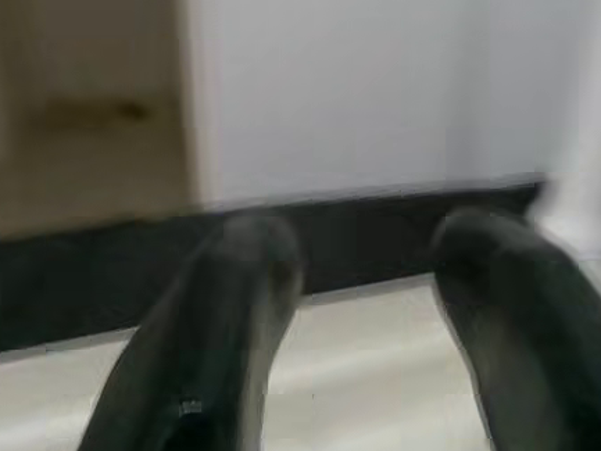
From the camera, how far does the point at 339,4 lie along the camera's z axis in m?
0.443

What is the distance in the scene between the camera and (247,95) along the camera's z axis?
0.460 meters

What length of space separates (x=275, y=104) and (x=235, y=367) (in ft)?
1.377

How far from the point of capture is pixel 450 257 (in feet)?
0.295

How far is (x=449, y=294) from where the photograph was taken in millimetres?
93

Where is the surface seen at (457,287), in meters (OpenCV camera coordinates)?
(0.025, 0.010, 0.089)

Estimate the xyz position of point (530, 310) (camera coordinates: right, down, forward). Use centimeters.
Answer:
(2.8, 1.0, 6.9)

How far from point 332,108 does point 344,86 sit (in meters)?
0.021

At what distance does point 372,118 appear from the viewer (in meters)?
0.479

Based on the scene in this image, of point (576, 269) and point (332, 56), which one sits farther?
point (332, 56)

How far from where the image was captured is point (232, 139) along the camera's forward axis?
473 mm

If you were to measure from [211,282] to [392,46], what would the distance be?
0.426 metres

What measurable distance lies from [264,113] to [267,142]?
2.5 centimetres

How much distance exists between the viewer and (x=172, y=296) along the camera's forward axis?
70 mm

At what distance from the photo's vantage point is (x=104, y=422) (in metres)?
0.062

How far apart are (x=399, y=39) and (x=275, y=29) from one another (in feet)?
0.334

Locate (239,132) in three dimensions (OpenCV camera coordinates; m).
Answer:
(-0.051, -0.078, 0.471)

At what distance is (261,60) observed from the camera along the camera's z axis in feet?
1.483

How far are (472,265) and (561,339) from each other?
0.068 feet

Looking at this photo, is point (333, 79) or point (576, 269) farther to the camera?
point (333, 79)
